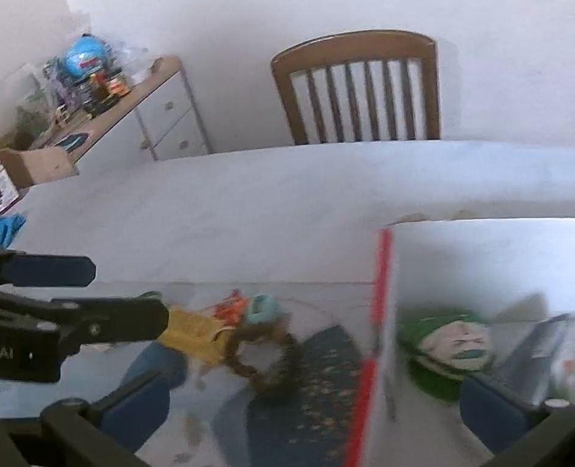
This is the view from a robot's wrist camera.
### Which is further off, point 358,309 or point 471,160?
point 471,160

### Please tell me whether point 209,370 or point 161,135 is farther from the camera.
point 161,135

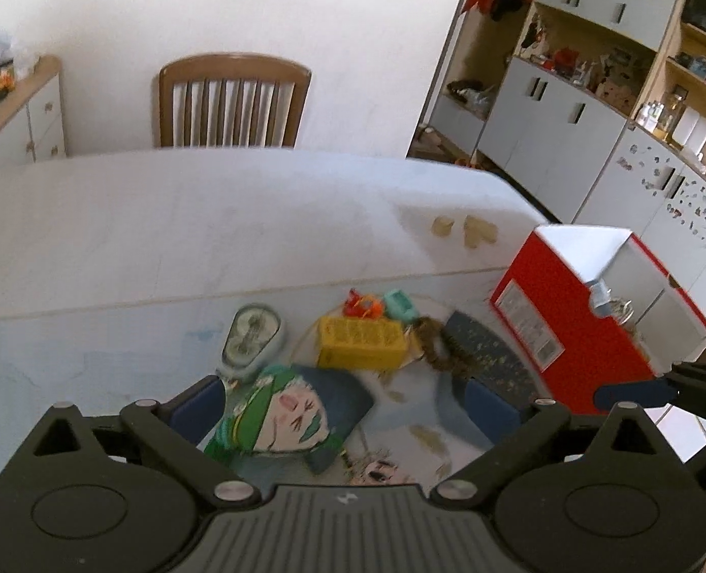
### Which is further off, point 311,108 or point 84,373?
point 311,108

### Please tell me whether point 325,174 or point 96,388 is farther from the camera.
point 325,174

